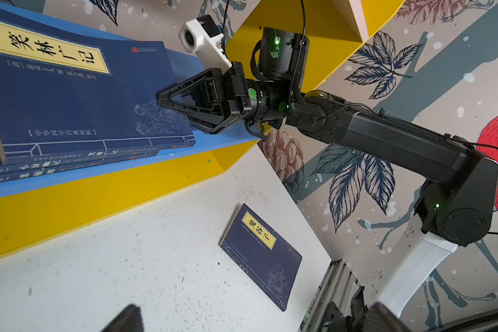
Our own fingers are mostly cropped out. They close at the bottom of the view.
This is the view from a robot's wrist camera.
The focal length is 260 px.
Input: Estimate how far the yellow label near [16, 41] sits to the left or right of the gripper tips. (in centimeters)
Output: Left: 19.2 centimeters
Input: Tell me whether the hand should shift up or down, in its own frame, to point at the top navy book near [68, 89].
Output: Up
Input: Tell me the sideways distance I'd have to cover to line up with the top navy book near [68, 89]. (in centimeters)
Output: Left: 16.3 centimeters
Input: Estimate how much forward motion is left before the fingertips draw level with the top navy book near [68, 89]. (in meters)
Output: Approximately 0.180 meters
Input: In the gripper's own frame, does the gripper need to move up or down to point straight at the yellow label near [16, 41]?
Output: Up
